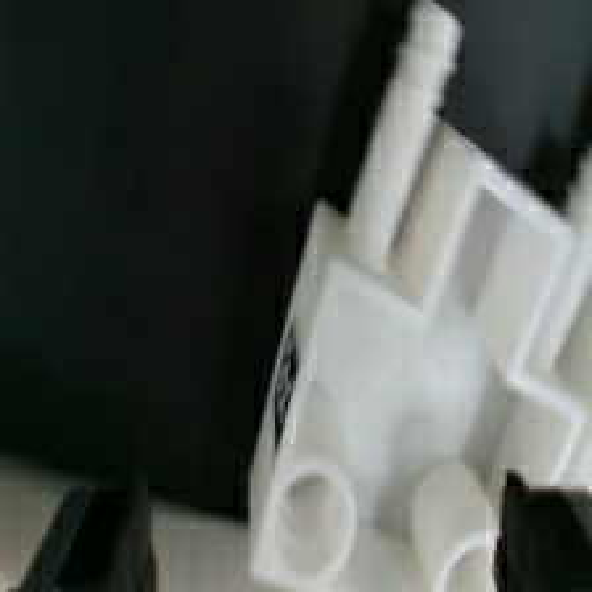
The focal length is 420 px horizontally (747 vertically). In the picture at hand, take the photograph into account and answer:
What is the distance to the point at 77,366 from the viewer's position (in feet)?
0.50

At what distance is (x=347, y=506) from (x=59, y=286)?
0.11 meters

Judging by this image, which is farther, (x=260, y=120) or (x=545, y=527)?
(x=260, y=120)

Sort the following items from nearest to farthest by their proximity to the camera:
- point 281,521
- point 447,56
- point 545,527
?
point 545,527
point 447,56
point 281,521

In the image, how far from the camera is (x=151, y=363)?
6.13 inches

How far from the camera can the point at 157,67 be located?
0.13m

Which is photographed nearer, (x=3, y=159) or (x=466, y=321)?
(x=3, y=159)

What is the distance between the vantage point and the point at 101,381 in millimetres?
155

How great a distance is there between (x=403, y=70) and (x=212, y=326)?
0.08 metres

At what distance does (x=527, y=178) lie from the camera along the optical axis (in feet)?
0.50

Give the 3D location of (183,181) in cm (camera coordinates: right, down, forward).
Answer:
(-3.9, -2.1, 14.1)

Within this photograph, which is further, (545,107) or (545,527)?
(545,107)

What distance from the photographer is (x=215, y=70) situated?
0.13 m

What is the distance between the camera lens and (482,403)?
0.17 metres

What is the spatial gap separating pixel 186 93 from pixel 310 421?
0.250 feet

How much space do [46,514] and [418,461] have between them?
0.15 meters

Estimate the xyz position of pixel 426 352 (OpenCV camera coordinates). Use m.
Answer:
(0.050, 0.014, 0.166)

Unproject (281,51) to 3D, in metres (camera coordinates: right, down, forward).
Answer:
(-0.006, -0.043, 0.134)

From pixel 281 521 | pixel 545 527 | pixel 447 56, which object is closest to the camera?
pixel 545 527

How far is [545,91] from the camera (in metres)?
0.15

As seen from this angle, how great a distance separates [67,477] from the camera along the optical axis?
0.16 meters

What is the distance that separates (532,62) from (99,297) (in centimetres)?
15.7

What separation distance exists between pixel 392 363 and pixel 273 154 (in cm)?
6.7
